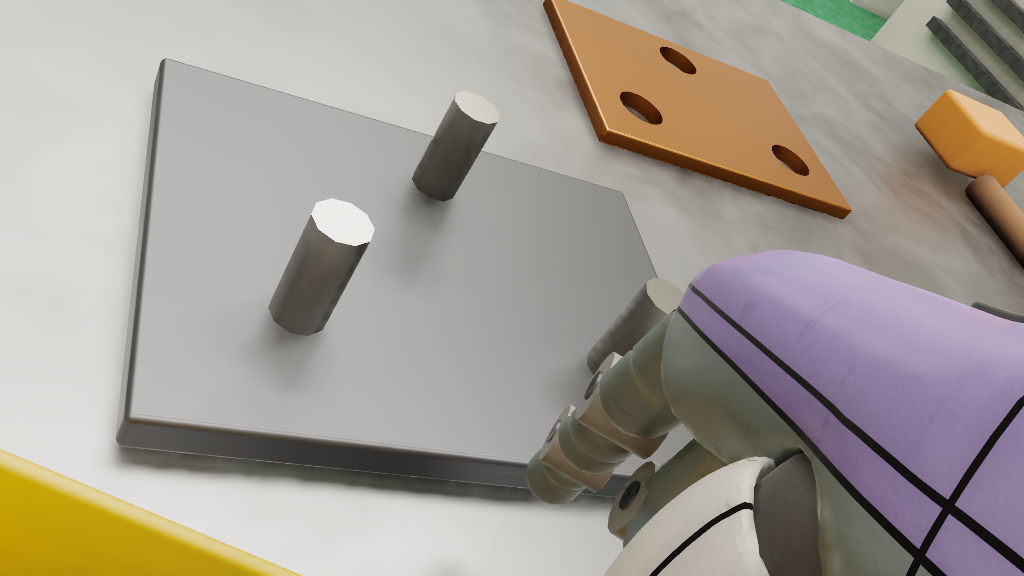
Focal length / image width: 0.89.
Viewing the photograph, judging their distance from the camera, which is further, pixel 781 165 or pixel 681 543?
pixel 781 165

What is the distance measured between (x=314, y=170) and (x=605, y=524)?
138 millimetres

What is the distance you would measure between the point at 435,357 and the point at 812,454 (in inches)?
6.97

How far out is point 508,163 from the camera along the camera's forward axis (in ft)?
1.130

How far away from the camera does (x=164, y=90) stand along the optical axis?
0.278 metres

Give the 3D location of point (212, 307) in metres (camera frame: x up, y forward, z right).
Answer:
(-0.005, 0.230, -0.075)

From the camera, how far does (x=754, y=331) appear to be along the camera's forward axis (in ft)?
0.357

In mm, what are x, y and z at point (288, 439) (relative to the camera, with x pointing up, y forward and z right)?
(-35, 215, -52)

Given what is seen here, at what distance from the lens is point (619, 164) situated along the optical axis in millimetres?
413

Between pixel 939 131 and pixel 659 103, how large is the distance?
26.5cm

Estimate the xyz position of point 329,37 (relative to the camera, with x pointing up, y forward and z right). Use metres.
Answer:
(0.101, 0.369, -0.073)

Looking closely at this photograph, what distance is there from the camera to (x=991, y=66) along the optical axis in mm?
3734

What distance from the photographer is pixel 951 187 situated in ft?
2.034

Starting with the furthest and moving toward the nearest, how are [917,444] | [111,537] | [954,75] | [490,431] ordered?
[954,75] > [490,431] > [111,537] > [917,444]

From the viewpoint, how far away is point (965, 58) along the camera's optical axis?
3791mm

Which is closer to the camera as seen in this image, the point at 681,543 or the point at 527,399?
the point at 681,543

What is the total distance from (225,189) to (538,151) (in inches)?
6.23

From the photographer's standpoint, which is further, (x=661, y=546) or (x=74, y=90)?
(x=74, y=90)

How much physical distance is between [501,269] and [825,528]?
223mm

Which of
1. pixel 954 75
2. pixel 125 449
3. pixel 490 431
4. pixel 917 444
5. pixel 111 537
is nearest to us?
pixel 917 444

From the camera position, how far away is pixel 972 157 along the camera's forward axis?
0.602 m

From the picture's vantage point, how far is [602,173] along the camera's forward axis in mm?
400

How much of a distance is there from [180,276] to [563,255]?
13.5 cm
